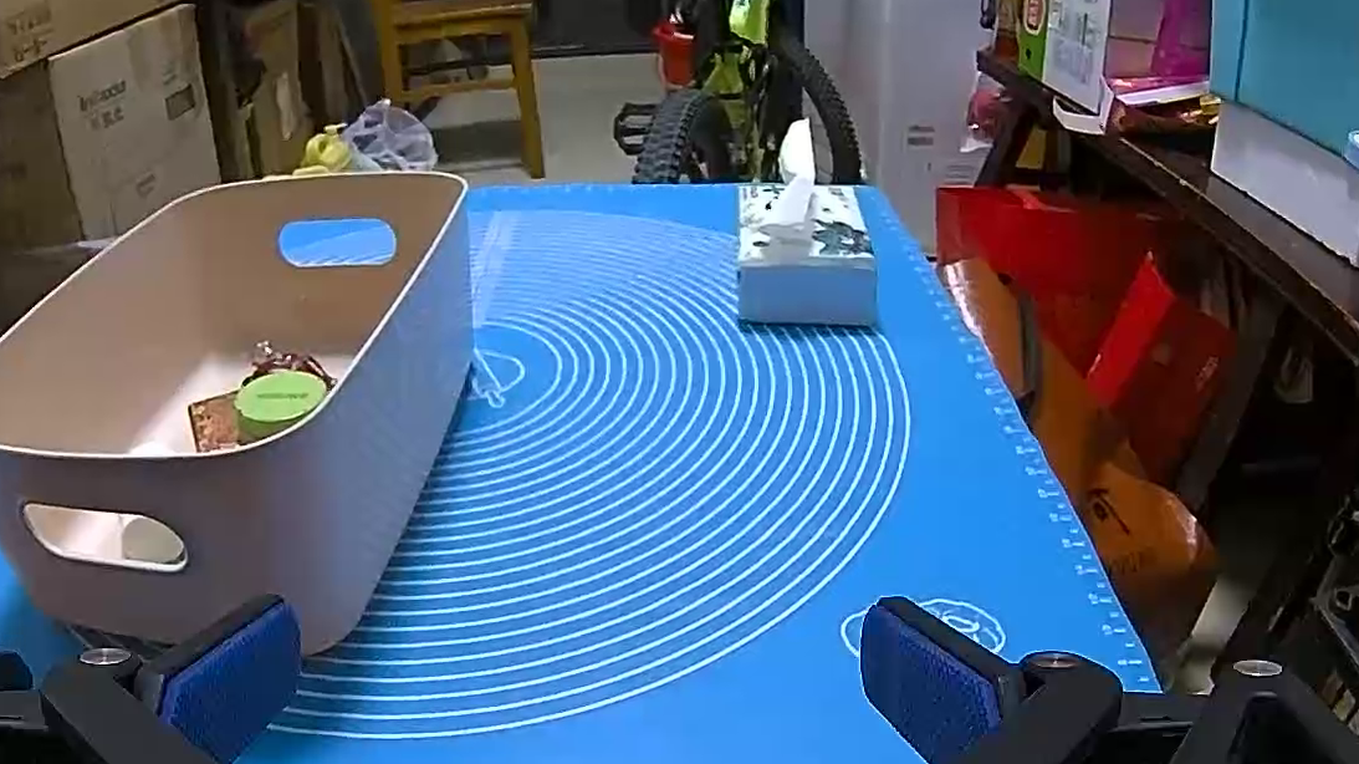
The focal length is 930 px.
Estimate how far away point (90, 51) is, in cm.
104.7
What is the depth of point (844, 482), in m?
0.465
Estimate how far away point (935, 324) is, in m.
0.601
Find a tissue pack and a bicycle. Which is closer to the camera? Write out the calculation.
Tissue pack: pixel (811, 269), depth ≈ 58.6 cm
Bicycle: pixel (741, 72), depth ≈ 124.3 cm
Comparison: 58.6 < 124.3
Closer: tissue pack
